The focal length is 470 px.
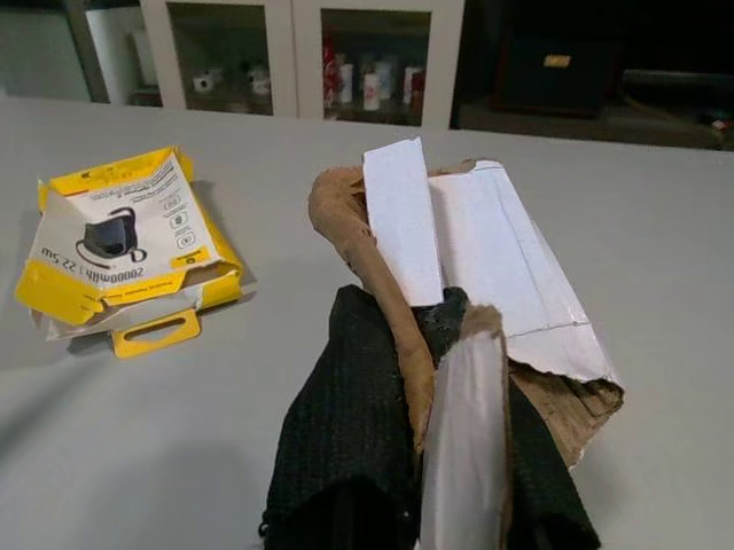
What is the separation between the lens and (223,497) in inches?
7.05

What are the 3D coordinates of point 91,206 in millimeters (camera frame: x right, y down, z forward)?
(-210, -49, 345)

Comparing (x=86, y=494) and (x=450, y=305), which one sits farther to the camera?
(x=86, y=494)

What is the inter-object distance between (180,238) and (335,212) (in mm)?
213

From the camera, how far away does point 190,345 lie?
9.87 inches

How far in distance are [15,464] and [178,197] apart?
0.193 meters

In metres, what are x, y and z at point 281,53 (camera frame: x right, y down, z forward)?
(-0.204, -0.499, 1.049)

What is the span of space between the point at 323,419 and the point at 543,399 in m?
0.070

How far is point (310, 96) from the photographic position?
1.093 metres

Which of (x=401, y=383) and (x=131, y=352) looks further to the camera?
(x=131, y=352)

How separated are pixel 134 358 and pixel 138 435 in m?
0.053

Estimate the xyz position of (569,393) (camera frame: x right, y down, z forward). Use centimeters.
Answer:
(4.8, 2.9, 11.3)

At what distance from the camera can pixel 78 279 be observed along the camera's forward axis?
25.0 cm

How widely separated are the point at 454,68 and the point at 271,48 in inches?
16.35

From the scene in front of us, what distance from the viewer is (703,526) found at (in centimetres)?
17.3

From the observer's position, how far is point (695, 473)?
0.191m

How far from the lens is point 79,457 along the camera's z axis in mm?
192

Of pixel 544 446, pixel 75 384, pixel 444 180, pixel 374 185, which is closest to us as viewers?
pixel 544 446

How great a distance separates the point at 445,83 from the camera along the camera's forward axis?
3.337 feet

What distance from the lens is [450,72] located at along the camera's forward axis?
1003mm

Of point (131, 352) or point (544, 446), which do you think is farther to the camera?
point (131, 352)

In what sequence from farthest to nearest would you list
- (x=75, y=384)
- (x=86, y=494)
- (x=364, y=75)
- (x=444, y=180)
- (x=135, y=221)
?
1. (x=364, y=75)
2. (x=135, y=221)
3. (x=75, y=384)
4. (x=86, y=494)
5. (x=444, y=180)

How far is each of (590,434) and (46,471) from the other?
20.3 cm
